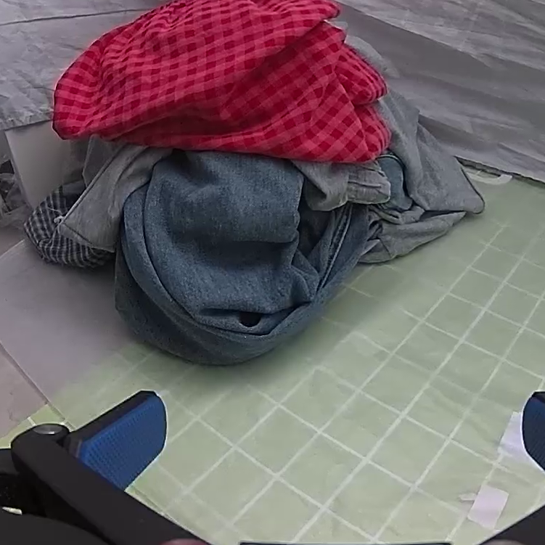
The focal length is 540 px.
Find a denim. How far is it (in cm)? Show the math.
Location: (226, 262)
Edge pixels: (119, 244), (347, 275)
Apparent size = sqrt((347 - 119)^2 + (275 - 244)^2) = 230 px
True size ≈ 18.2 cm
Distance from the camera = focal length * true size / apparent size = 540 * 18.2 / 230 = 42.7 cm
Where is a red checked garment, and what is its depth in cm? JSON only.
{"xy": [242, 66], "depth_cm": 37.1}
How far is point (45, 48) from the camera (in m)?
0.484
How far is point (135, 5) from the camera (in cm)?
55.8
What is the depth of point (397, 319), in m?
0.453
